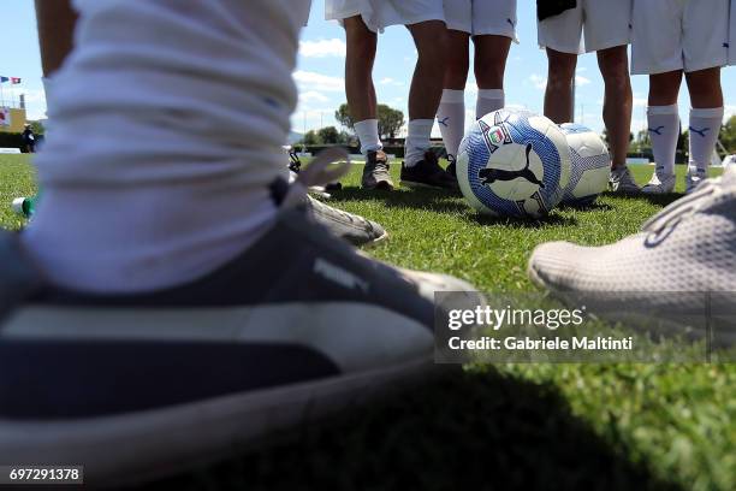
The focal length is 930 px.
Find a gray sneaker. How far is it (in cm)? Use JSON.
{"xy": [345, 224], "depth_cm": 149.5}
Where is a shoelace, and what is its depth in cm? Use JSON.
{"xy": [316, 175], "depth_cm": 105.8}
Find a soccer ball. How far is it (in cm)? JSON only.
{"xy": [514, 164], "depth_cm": 183.6}
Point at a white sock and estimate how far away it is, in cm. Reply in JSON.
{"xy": [664, 136], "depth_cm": 273.2}
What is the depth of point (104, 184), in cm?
95.7
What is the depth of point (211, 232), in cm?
97.7
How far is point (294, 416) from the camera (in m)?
0.986
